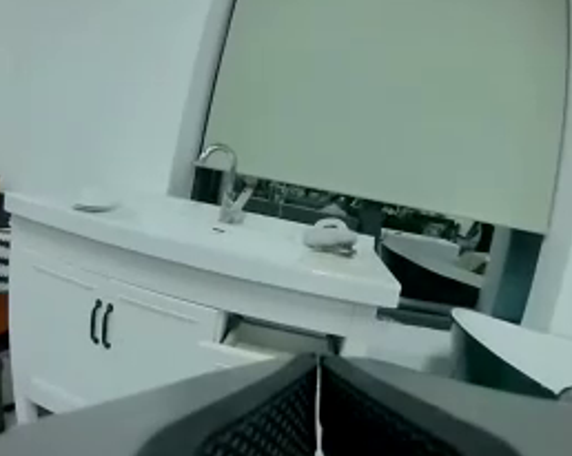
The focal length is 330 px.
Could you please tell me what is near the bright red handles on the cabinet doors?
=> The handles on the cabinet doors are actually dark, not red, and a partly open drawer is to their right.
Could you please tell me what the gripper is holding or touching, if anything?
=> The gripper doesn't appear to be holding or touching anything.
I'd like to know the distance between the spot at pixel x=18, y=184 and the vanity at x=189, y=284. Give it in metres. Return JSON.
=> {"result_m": 1.22}
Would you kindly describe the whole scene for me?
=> The photo shows a bathroom-like area with a white cabinet, a countertop with a curved metal faucet, and a window or mirror behind it partly covered by a pale panel. A white object sits on the counter, and a tub-like item with a dark outside and a white top is at the right. Part of the gripper is visible along the bottom edge.
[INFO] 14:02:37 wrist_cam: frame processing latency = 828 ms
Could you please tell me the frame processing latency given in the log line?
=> 828 ms
